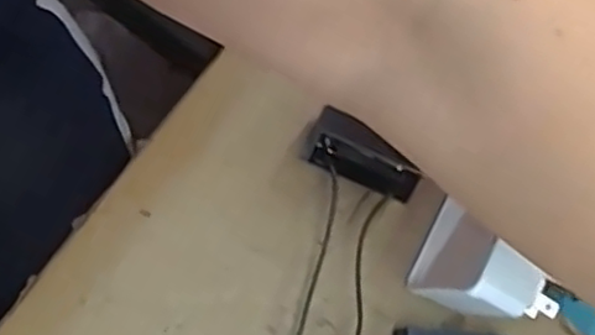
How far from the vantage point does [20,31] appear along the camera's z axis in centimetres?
48.4

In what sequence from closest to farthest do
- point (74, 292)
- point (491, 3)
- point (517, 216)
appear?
point (491, 3) → point (517, 216) → point (74, 292)

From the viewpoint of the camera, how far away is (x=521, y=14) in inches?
7.47

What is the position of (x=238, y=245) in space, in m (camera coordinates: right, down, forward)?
(-0.026, 0.034, 0.324)

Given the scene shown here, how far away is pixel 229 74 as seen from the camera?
0.337 meters

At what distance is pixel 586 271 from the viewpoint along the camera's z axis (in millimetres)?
240

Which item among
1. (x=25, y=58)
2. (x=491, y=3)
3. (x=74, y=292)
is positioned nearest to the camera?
(x=491, y=3)

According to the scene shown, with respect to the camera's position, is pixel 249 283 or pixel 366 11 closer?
pixel 366 11

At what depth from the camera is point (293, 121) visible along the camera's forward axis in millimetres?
340

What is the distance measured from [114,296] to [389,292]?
11.9 cm

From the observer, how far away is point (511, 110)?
20.8cm

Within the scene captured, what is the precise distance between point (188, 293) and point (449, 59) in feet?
0.539

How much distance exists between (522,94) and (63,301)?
20.0cm

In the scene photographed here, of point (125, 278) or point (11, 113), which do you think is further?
point (11, 113)

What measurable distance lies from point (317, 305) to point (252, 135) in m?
0.081

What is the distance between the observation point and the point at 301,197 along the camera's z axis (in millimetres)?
335

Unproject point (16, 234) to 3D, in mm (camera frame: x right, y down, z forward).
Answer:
(-190, 45, 489)

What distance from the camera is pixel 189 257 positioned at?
32.0cm

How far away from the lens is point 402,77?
0.211 metres

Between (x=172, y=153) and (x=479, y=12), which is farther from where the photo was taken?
(x=172, y=153)

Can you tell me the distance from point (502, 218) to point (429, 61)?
0.211 ft

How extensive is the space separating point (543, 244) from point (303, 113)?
0.134m

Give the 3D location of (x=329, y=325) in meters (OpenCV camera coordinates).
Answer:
(0.014, 0.069, 0.323)
